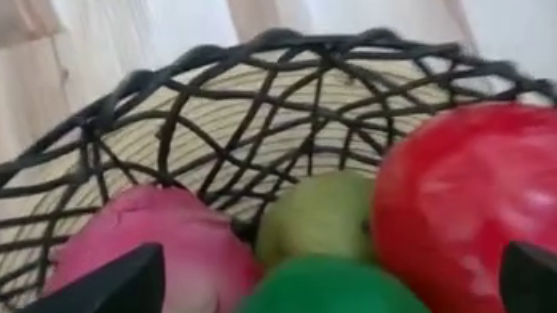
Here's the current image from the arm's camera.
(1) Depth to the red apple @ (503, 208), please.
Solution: Approx. 12.9 cm
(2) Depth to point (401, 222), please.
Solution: Approx. 14.3 cm
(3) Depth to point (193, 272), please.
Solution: Approx. 16.1 cm
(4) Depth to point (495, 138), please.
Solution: Approx. 13.6 cm
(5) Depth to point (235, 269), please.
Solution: Approx. 17.2 cm
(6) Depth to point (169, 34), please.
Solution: Approx. 29.3 cm
